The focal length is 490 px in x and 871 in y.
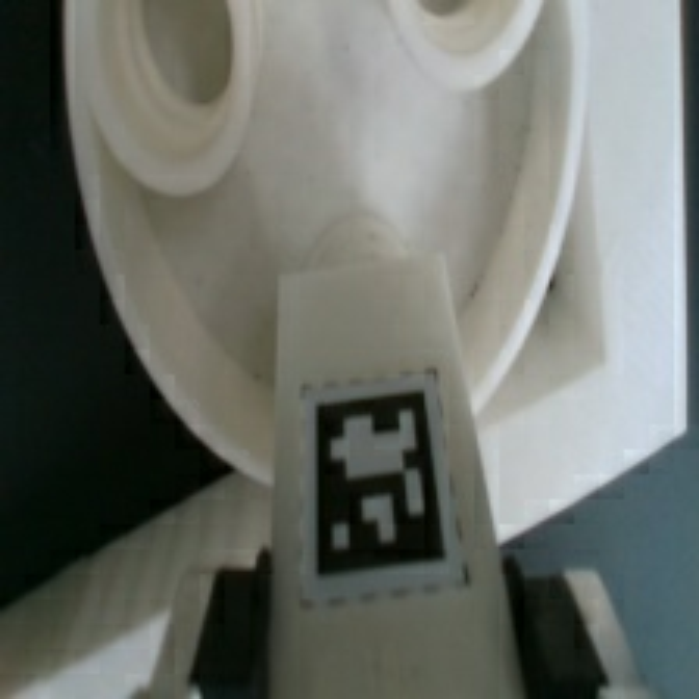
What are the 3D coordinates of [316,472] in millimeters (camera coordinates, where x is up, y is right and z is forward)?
(-11, -6, 75)

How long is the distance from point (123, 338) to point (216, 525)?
1.58 inches

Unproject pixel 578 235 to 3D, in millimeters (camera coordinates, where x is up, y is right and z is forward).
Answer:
(15, 54, 119)

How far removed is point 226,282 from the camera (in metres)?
0.128

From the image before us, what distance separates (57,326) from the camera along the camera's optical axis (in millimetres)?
138

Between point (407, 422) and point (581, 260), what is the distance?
6.7cm

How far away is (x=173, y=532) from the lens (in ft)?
0.481

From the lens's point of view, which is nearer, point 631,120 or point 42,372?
point 631,120

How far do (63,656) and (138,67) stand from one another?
0.091 m

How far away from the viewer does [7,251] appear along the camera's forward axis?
0.435 ft

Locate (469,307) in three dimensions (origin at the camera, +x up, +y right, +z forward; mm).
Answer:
(5, 30, 127)

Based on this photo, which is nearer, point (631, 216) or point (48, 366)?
point (631, 216)

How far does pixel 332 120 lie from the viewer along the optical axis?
123mm

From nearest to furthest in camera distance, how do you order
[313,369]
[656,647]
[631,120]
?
[313,369], [631,120], [656,647]

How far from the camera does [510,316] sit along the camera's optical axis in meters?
0.115

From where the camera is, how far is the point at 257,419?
0.126 m

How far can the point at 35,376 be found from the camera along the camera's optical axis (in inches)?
5.57

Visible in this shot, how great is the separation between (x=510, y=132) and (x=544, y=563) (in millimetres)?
90

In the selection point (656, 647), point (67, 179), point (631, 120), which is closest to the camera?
point (631, 120)

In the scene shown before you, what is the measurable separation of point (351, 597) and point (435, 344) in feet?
0.096

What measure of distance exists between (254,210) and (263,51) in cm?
2.2

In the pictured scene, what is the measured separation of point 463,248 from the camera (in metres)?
0.128

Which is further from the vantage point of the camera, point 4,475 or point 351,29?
point 4,475
